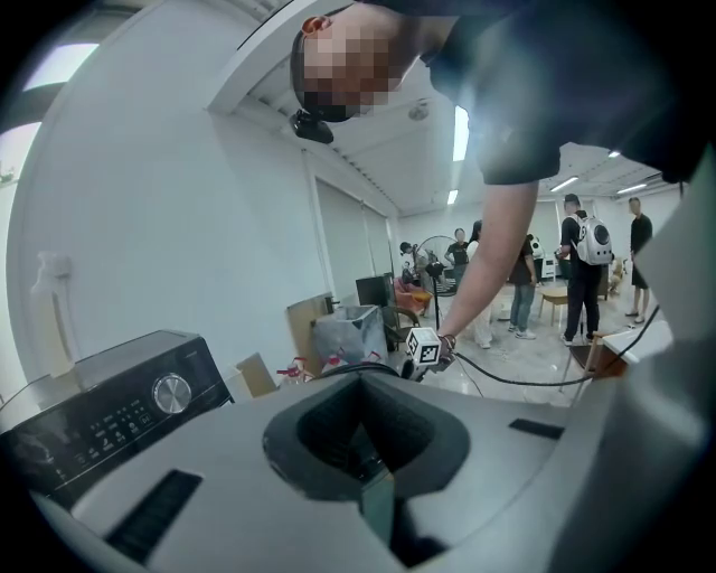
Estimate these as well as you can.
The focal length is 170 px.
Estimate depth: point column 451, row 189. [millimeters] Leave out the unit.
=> 3421
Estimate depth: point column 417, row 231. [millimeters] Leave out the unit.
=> 4240
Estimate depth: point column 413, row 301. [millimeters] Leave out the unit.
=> 2843
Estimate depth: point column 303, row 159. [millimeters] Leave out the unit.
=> 1689
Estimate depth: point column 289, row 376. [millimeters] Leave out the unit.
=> 986
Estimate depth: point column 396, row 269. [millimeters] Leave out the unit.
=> 4160
